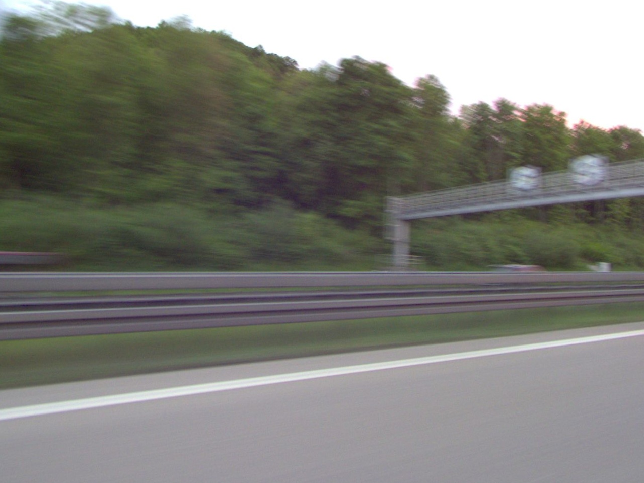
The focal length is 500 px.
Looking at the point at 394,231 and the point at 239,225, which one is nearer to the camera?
the point at 239,225

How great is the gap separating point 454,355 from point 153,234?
1078 inches

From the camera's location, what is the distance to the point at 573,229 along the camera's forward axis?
2717 inches

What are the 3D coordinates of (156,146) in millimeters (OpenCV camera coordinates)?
(-16476, -9117, 48040)

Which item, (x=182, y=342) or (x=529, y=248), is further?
(x=529, y=248)

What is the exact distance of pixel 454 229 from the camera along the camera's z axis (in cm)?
5749

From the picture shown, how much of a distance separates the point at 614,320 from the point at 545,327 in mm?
2959

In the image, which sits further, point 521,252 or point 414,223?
point 521,252

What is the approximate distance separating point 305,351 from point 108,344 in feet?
9.22

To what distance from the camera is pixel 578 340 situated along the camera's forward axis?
9.34 m

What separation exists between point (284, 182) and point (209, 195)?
18.2 metres

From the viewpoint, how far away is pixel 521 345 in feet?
28.6

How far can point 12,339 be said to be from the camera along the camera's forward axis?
612 cm

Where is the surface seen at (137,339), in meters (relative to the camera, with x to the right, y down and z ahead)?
(-2.66, 1.36, 6.87)

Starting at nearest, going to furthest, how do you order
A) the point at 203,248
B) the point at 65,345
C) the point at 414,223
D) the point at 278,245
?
the point at 65,345, the point at 203,248, the point at 278,245, the point at 414,223

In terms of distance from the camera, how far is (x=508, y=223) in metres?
62.8

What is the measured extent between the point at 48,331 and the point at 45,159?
119 feet

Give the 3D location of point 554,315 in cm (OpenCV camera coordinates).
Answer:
(546, 168, 1237)

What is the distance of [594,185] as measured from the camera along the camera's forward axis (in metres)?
30.1

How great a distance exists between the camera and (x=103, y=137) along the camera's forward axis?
41939 millimetres

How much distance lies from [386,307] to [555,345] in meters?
2.79

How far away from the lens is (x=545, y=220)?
77.2 meters

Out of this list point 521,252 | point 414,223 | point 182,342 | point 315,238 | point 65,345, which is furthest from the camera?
point 521,252
